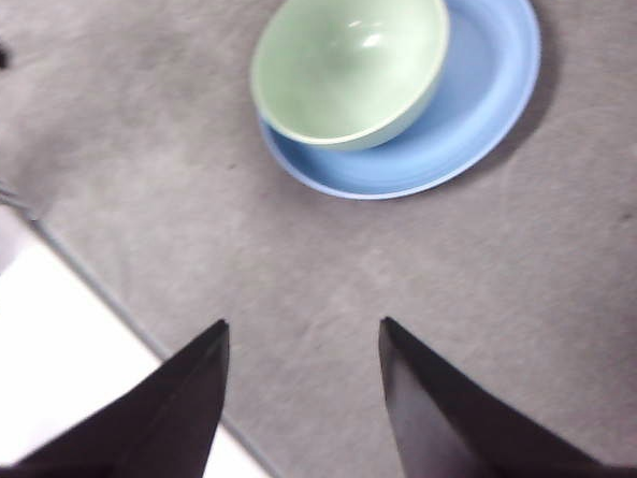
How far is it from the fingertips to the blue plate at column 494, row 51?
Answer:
roughly 296 millimetres
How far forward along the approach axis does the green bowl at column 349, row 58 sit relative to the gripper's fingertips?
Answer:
roughly 300 millimetres
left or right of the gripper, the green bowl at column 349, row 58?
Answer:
right
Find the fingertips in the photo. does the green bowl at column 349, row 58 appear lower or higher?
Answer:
higher
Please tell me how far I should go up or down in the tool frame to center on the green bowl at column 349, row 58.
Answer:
up 51 millimetres
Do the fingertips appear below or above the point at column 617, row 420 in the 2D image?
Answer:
above
